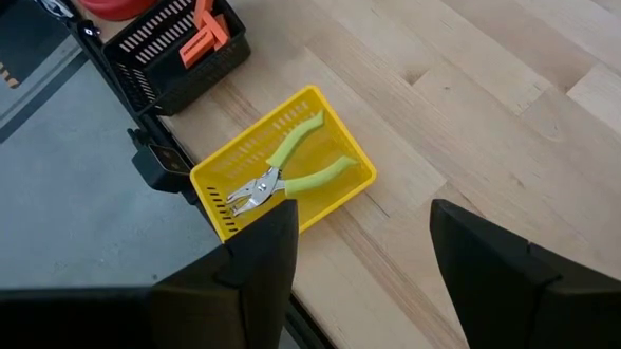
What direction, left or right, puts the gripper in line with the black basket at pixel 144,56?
left
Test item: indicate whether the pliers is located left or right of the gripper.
left
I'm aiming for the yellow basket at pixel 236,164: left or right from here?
left
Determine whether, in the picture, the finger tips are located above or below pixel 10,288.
above
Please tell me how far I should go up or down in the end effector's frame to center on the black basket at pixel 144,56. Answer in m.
up 0.023
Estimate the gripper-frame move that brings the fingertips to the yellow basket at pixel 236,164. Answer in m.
left 0.116, down 0.077, forward 0.237
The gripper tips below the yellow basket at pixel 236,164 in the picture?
yes
